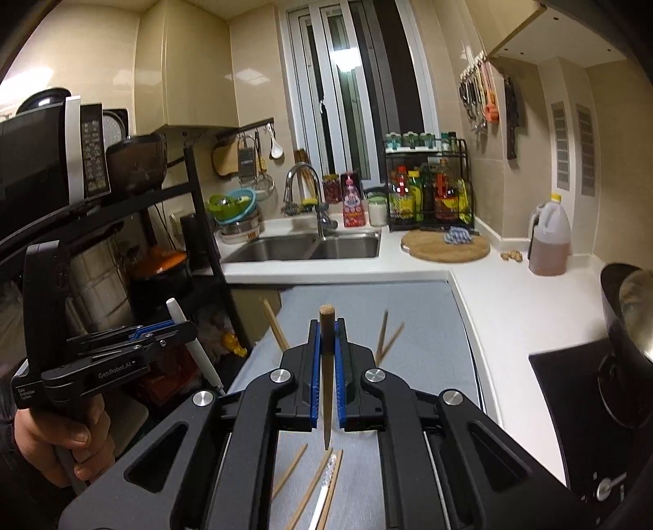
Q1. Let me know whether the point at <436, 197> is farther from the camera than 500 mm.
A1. Yes.

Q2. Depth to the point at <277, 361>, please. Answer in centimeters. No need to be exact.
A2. 54 cm.

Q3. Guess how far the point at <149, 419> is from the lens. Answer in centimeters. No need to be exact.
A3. 52 cm.

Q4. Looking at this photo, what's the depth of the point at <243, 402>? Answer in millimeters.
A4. 65 mm.

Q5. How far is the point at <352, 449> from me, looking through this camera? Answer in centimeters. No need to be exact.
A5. 32 cm.

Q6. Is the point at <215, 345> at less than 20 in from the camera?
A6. No.

